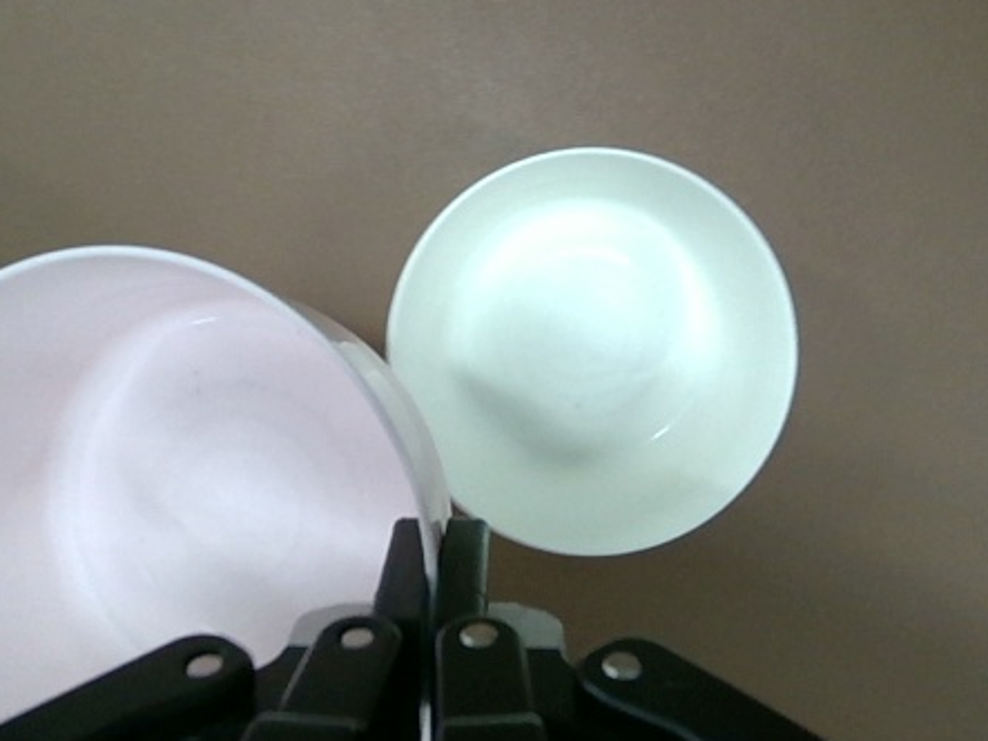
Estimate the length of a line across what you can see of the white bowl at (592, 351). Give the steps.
Real size ≈ 12.0 cm
Edge pixels: (516, 164), (687, 533)
Size in the image = √((687 − 516)² + (533 − 164)²) = 407 px
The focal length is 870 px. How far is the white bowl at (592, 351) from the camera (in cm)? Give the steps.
Distance = focal length × real size ÷ size in the image = 870 × 12.0 ÷ 407 = 25.7 cm
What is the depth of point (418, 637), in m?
0.13
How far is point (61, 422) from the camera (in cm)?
18.9
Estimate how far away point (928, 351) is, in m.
0.29
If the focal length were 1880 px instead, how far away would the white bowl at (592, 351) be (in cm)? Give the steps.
Distance = focal length × real size ÷ size in the image = 1880 × 12.0 ÷ 407 = 55.4 cm
